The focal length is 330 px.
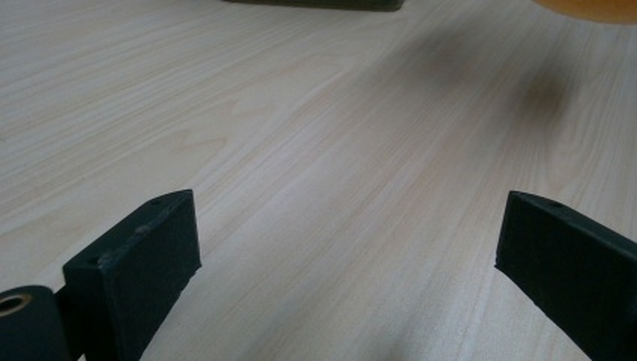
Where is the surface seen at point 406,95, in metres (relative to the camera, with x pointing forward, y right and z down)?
(0.235, 0.063, -0.061)

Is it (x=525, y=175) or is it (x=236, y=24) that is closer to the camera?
(x=525, y=175)

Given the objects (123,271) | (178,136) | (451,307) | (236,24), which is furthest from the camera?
(236,24)

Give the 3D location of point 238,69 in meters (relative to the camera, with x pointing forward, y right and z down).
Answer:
(0.236, -0.058, -0.080)

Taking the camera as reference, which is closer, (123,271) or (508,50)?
(123,271)

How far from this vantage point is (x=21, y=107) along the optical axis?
189 mm

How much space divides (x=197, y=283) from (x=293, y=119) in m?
0.114

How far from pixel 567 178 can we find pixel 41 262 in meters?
0.273

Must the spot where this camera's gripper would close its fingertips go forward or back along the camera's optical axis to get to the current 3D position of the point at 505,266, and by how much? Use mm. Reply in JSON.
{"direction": "back", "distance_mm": 33}

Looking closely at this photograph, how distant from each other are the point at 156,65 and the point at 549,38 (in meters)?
0.364

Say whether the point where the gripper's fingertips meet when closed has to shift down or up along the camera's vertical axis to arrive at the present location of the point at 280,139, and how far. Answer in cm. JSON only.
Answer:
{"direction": "up", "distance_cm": 3.2}

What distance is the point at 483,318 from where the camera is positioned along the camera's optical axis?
13.5 cm

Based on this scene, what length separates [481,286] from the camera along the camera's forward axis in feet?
0.474

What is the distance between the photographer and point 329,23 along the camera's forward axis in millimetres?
299

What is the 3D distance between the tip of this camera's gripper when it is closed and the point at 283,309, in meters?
0.052

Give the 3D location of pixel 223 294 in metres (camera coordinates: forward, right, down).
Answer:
(0.131, -0.038, 0.046)

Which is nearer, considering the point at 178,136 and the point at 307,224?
the point at 307,224

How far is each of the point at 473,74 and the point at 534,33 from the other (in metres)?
0.129

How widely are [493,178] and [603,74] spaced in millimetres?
200

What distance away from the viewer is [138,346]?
65 mm

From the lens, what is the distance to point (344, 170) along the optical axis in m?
0.181

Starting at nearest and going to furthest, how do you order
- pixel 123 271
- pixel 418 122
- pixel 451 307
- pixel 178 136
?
pixel 123 271 → pixel 451 307 → pixel 178 136 → pixel 418 122

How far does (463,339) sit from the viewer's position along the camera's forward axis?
0.129m

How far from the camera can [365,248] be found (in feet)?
0.496

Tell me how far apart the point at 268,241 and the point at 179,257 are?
7.0cm

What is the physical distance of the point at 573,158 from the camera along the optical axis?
0.208 meters

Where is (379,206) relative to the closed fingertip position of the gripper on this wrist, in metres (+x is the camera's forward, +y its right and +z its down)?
(0.054, 0.022, 0.006)
